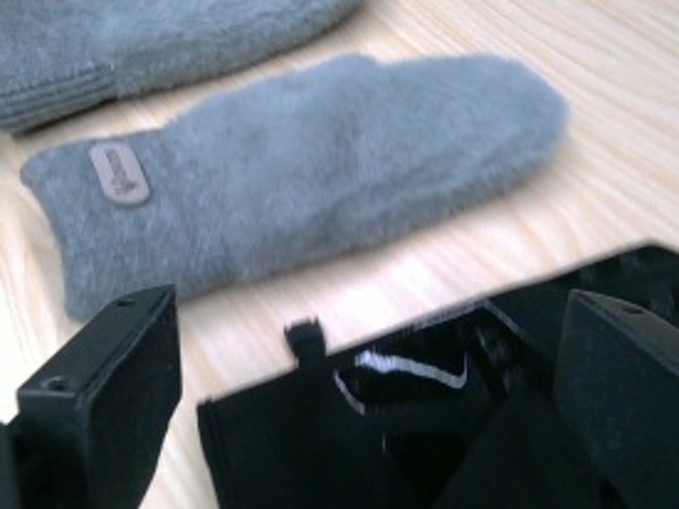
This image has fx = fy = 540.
**What's the physical length of the grey fuzzy glove located at <332, 156> (centimetres)? A rough figure will do.**
21 centimetres

**What's the camera's distance to the grey fuzzy glove located at <332, 156> (centimetres)? A rough figure will do.**
21 centimetres

